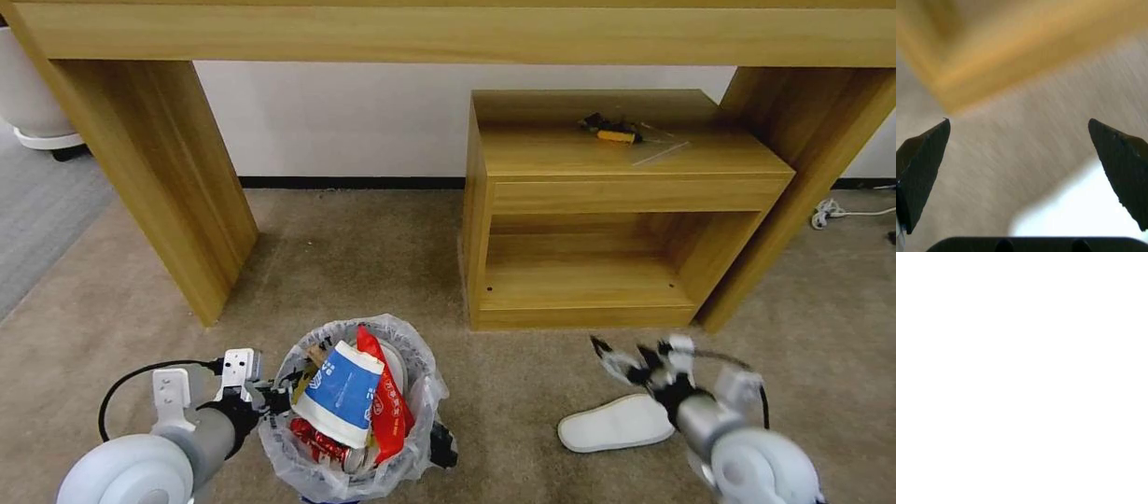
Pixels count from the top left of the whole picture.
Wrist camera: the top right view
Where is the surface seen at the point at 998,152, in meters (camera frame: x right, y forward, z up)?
(-0.056, 0.392, -0.046)

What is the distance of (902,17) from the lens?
415 mm

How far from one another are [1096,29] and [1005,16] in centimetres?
22.6

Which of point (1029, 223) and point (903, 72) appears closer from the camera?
point (1029, 223)

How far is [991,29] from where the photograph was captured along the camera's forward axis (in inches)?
16.72

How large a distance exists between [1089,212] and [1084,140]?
10.9cm

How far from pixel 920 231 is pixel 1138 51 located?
577 mm

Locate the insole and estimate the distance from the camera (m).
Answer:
(1083, 207), 0.281 m

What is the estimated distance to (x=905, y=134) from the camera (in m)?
0.510

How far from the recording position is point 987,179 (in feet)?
1.230

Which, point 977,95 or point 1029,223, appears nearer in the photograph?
point 1029,223

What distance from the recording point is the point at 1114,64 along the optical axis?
1.293 ft

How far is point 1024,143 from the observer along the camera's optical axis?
1.255ft

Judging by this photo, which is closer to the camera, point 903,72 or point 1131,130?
point 1131,130

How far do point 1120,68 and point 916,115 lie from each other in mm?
586

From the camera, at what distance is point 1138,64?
378 mm

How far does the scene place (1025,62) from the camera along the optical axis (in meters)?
0.447

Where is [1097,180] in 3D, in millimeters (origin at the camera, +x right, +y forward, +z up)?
(122, 290, -67)
